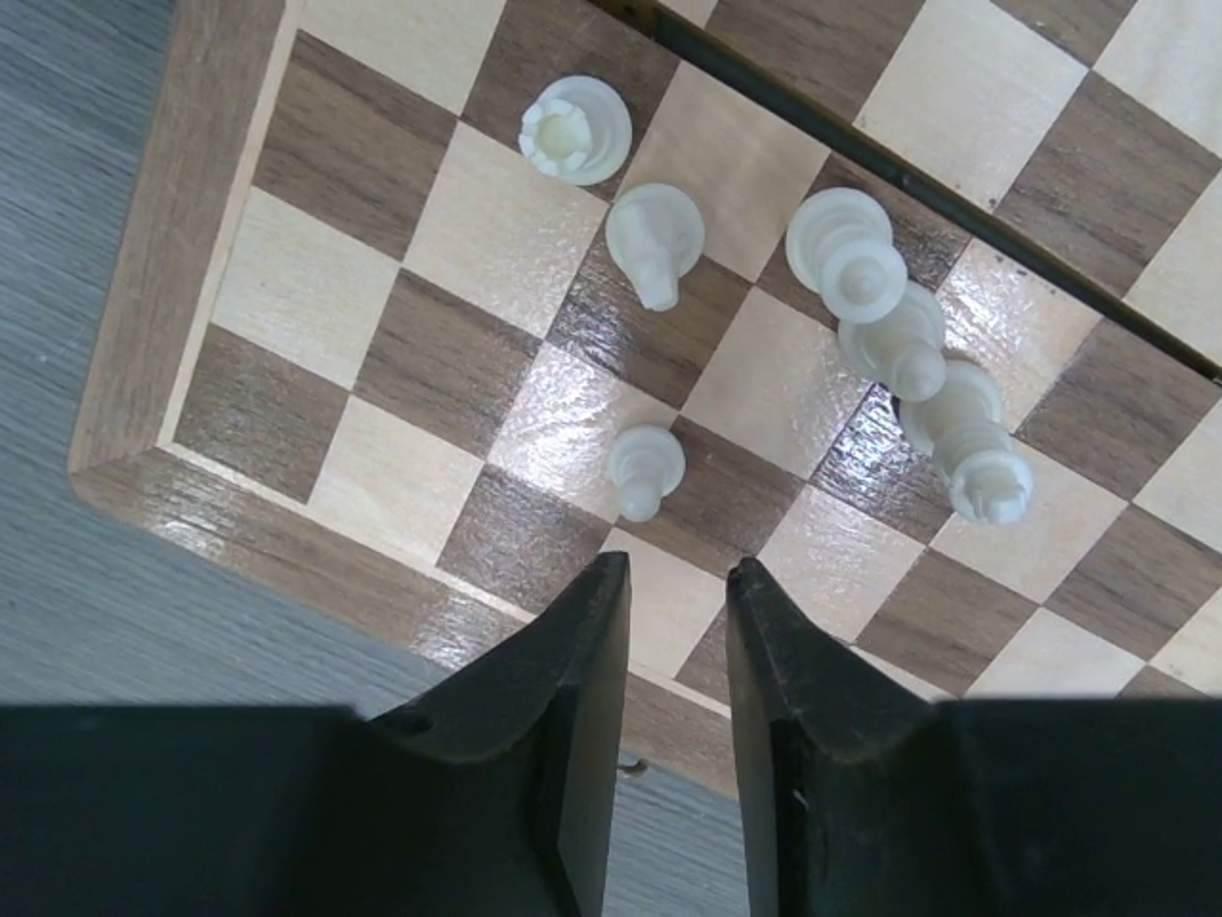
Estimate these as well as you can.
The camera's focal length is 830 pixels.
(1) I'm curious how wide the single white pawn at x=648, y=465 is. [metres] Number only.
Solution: 0.016
